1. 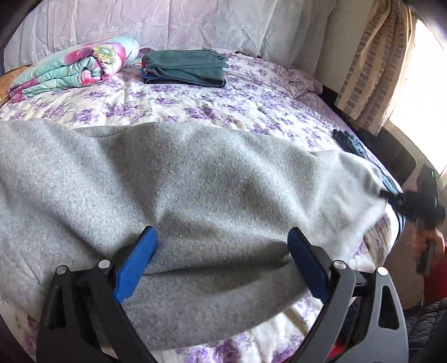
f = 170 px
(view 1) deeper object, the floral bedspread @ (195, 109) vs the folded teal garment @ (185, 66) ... The folded teal garment
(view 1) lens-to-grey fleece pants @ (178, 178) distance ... 0.121 m
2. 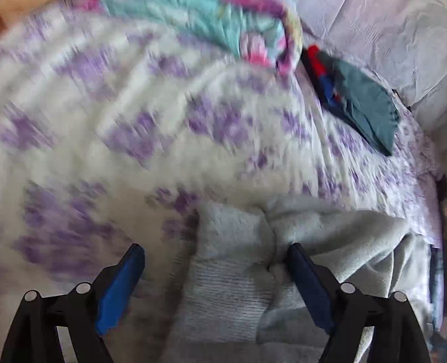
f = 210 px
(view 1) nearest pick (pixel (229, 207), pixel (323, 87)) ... Pixel (229, 207)
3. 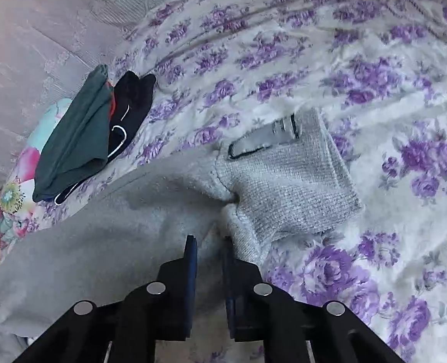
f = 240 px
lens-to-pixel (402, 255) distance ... 0.082 m
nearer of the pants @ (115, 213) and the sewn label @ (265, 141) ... The sewn label
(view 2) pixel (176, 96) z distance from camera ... 0.176 m
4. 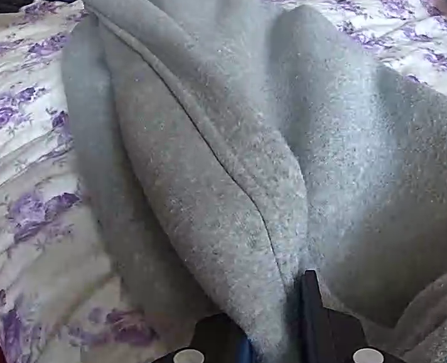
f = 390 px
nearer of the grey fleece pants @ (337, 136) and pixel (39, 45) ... The grey fleece pants @ (337, 136)
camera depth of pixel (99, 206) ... 0.171 m
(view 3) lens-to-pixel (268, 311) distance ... 0.067 m
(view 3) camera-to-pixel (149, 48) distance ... 0.427 m
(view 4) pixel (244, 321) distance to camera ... 0.098 m
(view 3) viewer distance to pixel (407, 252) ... 0.081 m
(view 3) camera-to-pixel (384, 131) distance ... 0.122 m
